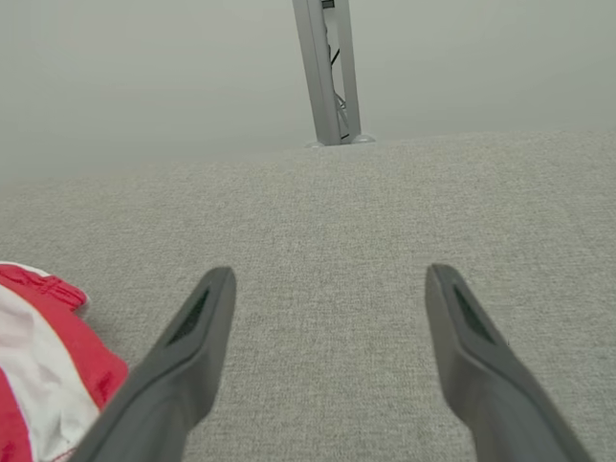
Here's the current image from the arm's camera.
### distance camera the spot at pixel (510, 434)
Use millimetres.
67 millimetres.

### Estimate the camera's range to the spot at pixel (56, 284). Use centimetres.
About 21.4 centimetres.

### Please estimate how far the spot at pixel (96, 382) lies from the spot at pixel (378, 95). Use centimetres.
approx 58.0 centimetres

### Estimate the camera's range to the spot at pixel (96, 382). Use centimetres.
Roughly 15.7 centimetres.

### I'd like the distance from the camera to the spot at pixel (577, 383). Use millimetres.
Estimated at 176 millimetres.

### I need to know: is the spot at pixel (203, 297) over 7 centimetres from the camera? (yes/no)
Yes.

